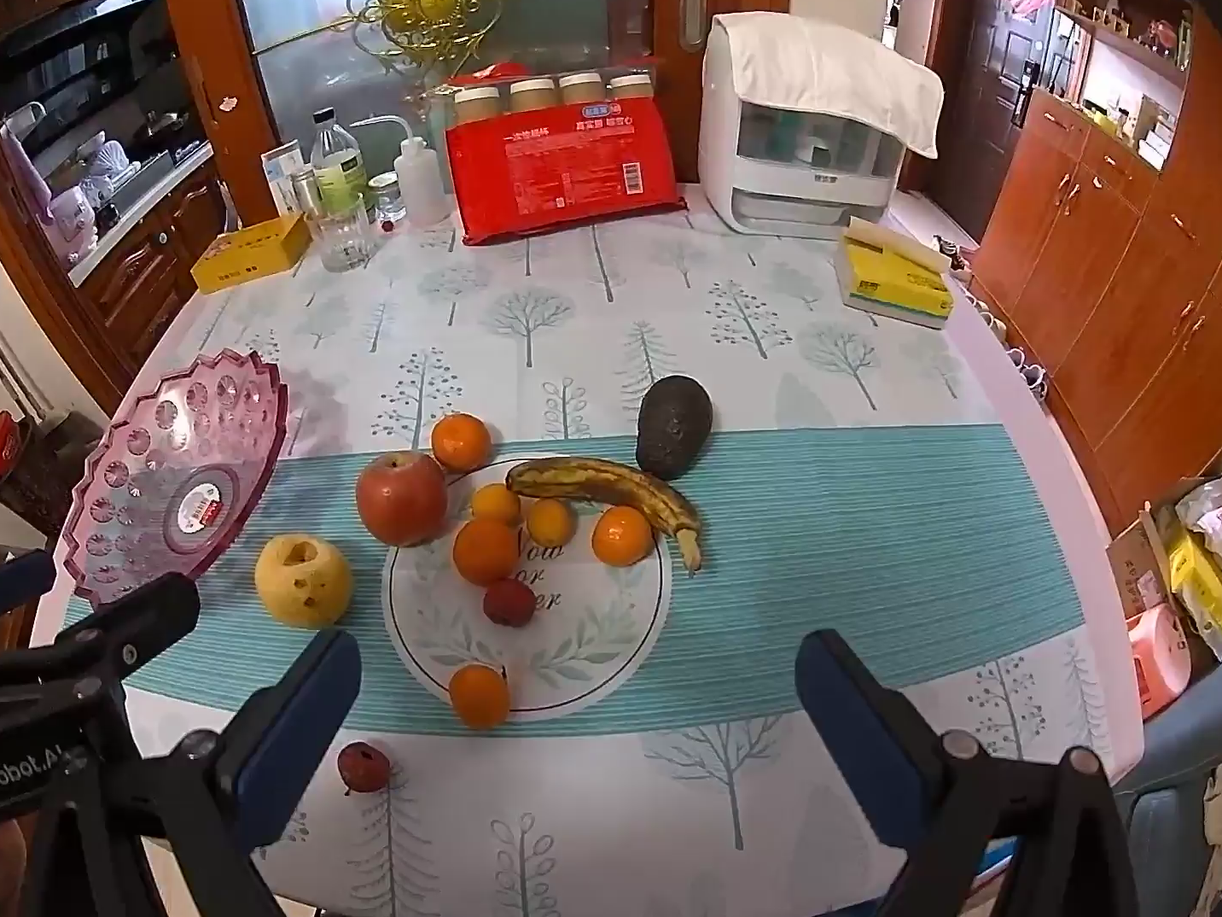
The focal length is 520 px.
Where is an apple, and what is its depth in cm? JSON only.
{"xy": [403, 491], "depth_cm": 33.6}
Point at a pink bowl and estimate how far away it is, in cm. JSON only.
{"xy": [180, 472], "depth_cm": 41.3}
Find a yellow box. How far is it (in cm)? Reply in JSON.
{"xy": [265, 248], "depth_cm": 58.7}
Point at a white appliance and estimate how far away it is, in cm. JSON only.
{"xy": [811, 118], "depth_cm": 45.3}
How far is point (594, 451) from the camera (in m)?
0.41
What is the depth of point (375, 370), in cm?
47.9
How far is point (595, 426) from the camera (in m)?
0.43
